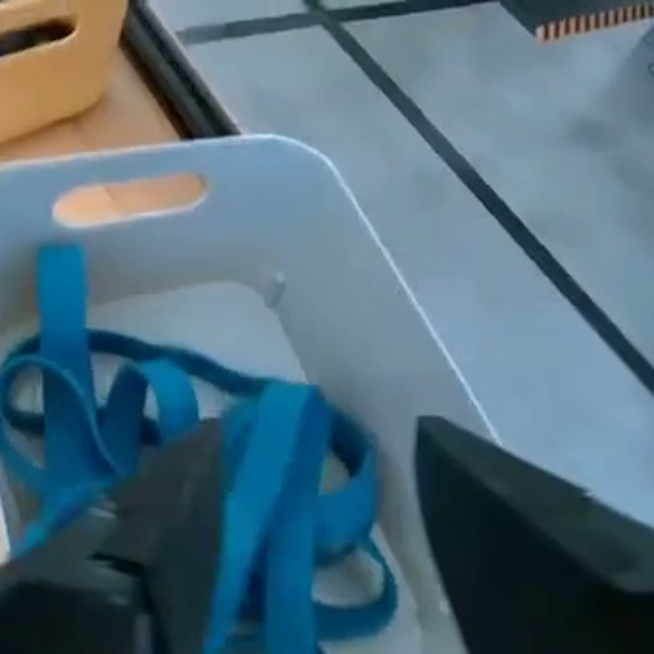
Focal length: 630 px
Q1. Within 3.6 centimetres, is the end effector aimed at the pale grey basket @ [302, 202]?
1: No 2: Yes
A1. 2

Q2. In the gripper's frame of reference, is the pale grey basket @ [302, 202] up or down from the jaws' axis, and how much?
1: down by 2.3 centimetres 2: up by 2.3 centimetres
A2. 2

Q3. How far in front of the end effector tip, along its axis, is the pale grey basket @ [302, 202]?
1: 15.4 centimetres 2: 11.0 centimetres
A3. 1

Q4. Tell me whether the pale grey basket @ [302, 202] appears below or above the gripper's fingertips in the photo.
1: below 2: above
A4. 2

